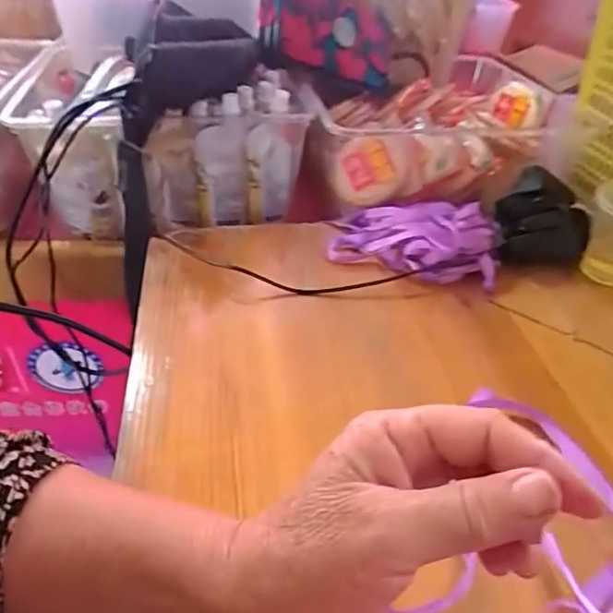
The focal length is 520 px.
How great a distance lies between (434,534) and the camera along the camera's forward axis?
16.7 cm

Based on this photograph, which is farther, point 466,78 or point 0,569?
point 466,78

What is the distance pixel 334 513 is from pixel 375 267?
340 mm

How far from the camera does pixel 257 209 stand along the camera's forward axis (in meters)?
0.60

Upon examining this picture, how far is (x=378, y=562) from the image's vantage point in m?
0.17

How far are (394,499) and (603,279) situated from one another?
413 millimetres

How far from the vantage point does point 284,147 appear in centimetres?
58.8

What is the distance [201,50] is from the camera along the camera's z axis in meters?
0.52

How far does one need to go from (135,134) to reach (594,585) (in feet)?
1.57

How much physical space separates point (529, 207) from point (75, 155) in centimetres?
46.0

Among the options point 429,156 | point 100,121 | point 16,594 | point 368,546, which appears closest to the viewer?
point 368,546

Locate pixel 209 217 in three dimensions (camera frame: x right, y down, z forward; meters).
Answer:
(-0.113, -0.103, 0.602)

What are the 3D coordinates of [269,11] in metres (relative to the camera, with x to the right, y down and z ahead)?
(-0.049, -0.384, 0.677)

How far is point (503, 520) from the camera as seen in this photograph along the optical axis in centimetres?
17.1

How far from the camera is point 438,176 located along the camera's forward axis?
565 mm

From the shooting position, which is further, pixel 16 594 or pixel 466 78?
pixel 466 78

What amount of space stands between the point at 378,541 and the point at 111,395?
1.839 ft

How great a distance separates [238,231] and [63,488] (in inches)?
13.18

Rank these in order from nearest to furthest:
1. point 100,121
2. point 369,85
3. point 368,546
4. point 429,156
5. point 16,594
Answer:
point 368,546 → point 16,594 → point 100,121 → point 429,156 → point 369,85

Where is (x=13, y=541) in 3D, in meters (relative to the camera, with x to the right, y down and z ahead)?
(-0.130, 0.104, 0.231)

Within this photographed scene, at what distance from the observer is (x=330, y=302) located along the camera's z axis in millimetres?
453

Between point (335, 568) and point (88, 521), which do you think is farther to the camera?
point (88, 521)

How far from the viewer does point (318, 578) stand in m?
0.17
